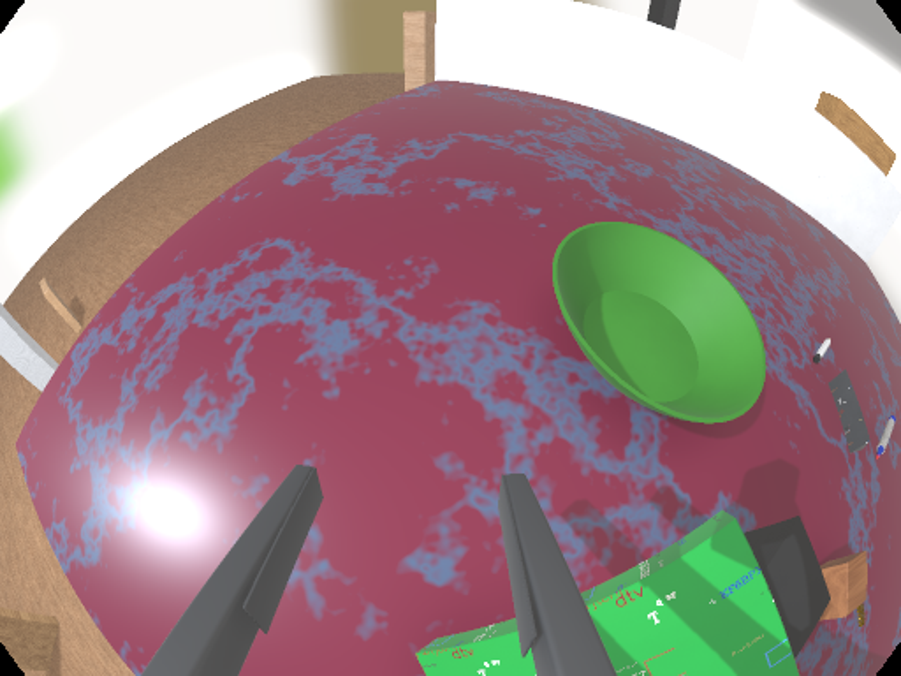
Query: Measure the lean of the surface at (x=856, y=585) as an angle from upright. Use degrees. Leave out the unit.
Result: 89
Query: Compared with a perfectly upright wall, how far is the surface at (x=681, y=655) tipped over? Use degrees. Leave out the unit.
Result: 56
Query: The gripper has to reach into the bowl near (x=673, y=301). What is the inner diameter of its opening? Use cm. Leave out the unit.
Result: 16.7
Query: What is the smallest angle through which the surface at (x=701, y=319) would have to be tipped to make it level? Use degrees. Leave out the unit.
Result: 51
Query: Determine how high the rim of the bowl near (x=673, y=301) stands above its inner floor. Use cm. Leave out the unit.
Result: 4.4
